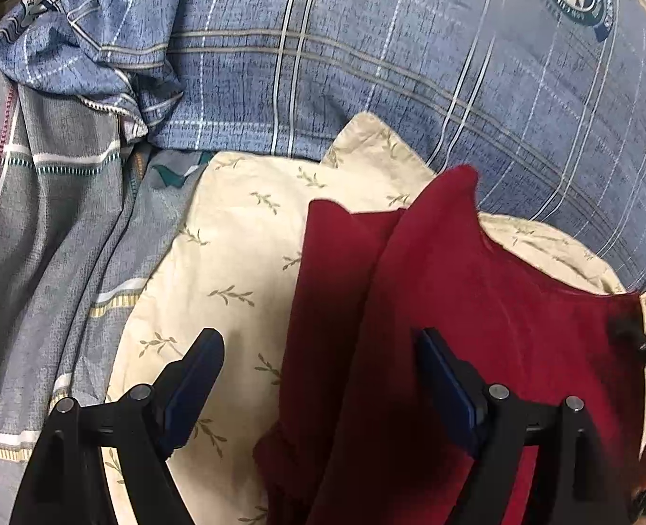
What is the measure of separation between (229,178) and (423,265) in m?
0.150

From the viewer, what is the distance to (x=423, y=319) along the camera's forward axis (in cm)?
13.8

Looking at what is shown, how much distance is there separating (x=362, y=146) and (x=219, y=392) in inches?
7.64

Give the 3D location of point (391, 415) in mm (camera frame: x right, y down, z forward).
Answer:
(29, 64, 110)

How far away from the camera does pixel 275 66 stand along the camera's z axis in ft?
0.633

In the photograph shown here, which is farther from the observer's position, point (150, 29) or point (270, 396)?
point (150, 29)

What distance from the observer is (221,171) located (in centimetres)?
20.9

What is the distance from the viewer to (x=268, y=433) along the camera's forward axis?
0.112m

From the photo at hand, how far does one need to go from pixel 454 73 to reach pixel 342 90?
0.096 m

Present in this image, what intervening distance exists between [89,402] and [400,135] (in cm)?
28.6

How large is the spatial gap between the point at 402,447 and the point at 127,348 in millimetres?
142

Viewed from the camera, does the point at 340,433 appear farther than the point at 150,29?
No

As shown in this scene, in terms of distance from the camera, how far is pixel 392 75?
0.631ft

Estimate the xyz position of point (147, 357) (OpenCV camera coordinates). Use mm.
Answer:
(-88, 49, 125)

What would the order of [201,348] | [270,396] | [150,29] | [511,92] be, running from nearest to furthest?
[201,348], [270,396], [150,29], [511,92]

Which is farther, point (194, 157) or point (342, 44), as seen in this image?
point (194, 157)

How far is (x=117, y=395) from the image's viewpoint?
112mm

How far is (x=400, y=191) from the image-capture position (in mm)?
226

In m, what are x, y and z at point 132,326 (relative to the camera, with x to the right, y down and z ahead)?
(-0.103, 0.035, 0.133)

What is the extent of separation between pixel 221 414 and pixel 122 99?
0.235 m

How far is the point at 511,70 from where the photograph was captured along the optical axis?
0.177 metres

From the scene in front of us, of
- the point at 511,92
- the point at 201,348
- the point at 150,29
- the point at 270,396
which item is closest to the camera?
the point at 201,348

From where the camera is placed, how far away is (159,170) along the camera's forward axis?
19.9 centimetres
